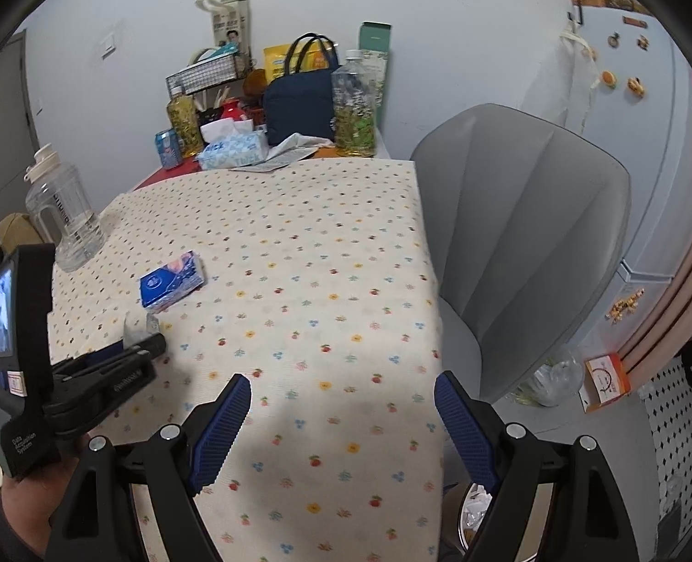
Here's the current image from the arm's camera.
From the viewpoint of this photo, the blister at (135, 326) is 8.2 inches away.
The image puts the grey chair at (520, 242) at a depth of 17.3 inches.
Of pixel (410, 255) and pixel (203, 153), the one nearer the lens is pixel (410, 255).
